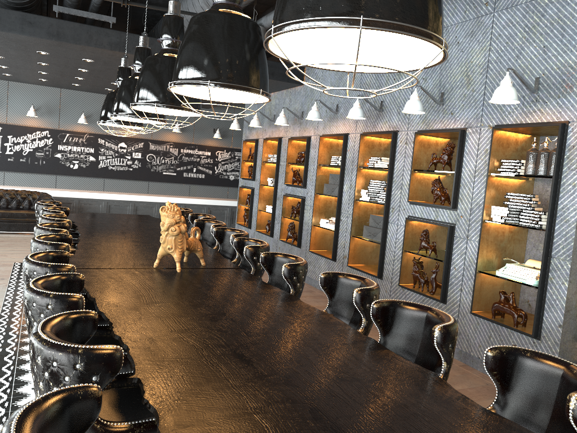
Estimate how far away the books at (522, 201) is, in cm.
459.8
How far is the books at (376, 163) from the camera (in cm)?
662.8
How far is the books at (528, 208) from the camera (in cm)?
460.8
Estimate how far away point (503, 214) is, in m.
4.710
